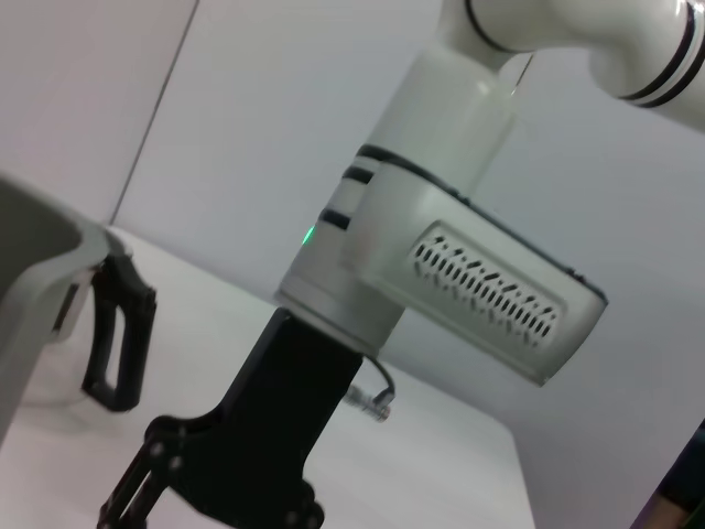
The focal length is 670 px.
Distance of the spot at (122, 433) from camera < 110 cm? yes
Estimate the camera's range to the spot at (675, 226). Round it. 84 cm
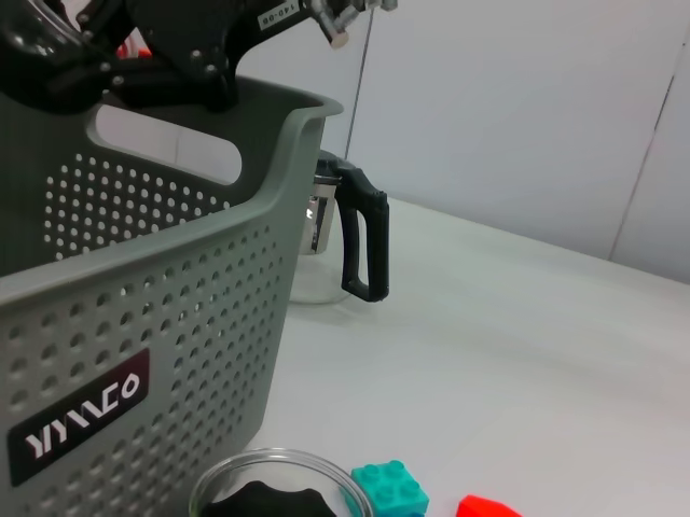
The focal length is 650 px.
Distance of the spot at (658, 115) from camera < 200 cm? yes
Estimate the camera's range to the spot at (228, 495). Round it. 33 cm
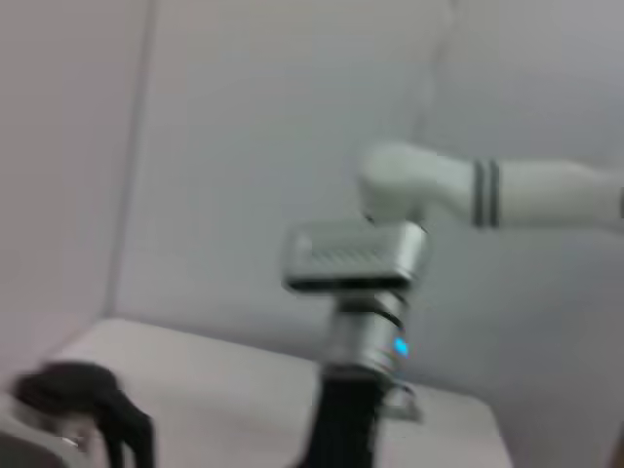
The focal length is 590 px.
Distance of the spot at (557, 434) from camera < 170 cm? yes
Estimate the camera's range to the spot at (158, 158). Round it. 86 cm
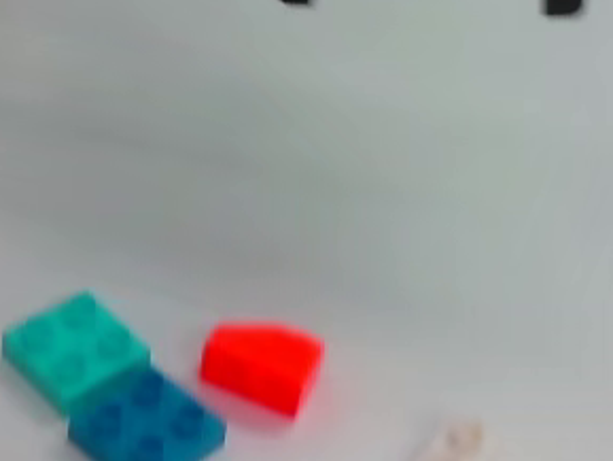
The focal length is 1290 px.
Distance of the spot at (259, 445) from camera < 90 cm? yes
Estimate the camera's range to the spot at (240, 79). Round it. 51 cm
